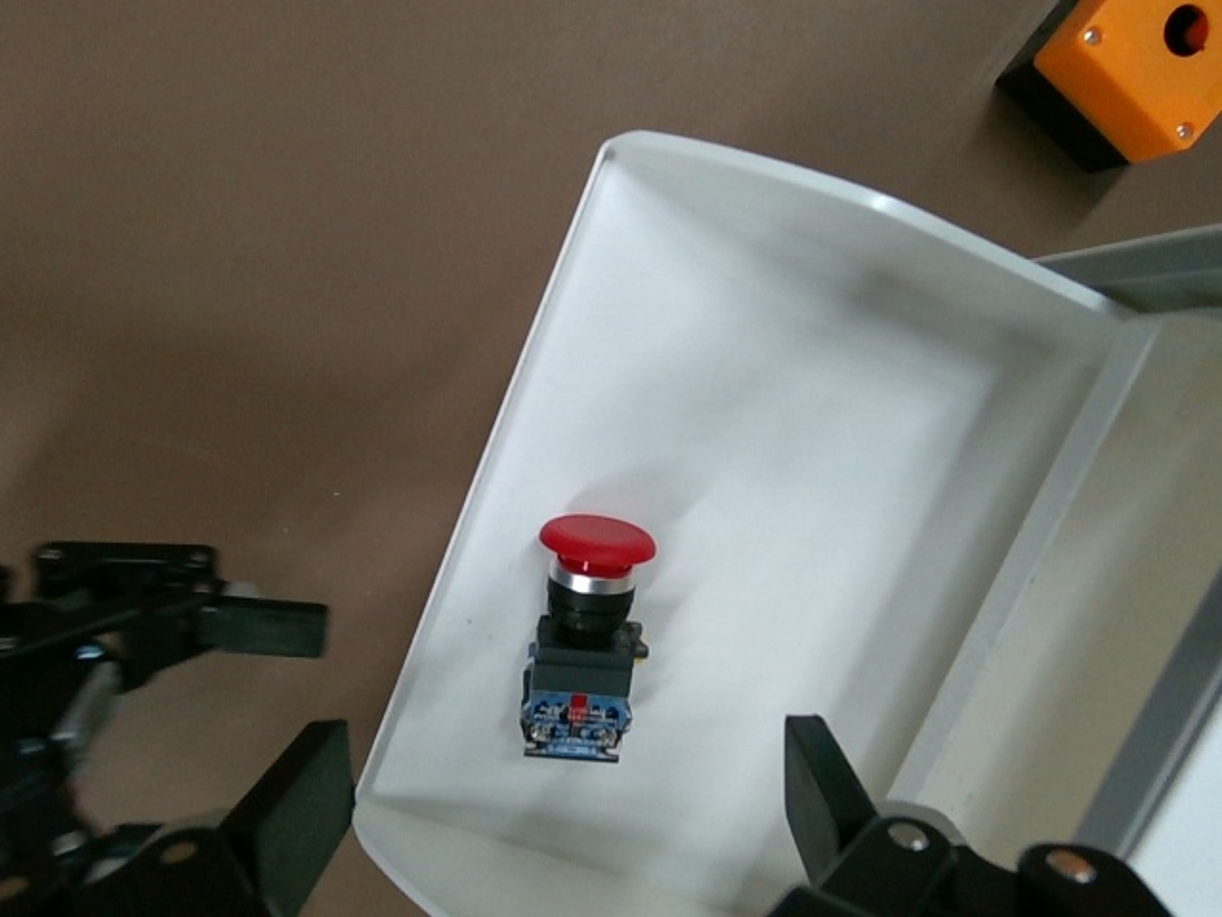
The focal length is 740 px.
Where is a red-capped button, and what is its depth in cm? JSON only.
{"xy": [596, 545], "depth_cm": 23.6}
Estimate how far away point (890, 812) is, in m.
0.185
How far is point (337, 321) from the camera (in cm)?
39.0
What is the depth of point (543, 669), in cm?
24.2
